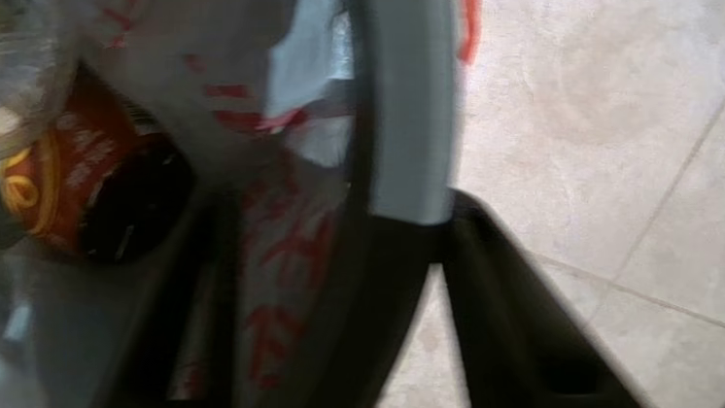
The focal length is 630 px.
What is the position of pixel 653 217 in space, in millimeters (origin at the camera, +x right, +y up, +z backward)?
(213, -10, -489)

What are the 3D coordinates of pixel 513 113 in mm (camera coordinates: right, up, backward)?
(98, 60, -431)

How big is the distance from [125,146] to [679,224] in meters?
0.442

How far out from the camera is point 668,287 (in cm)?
51.8

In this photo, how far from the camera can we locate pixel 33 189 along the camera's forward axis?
17.7 cm

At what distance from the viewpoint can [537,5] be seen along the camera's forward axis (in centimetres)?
40.9

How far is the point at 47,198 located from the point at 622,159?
15.71 inches

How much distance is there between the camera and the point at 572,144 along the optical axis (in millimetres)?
450

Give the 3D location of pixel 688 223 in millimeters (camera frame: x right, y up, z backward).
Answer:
(243, -16, -499)

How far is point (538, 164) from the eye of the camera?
44.9 centimetres

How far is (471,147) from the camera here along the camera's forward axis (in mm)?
433

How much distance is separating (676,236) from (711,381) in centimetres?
15.9

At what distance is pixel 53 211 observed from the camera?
17.8 cm

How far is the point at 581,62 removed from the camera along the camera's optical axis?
1.410 feet

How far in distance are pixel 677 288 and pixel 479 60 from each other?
25.8 cm

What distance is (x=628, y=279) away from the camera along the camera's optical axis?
0.505 meters
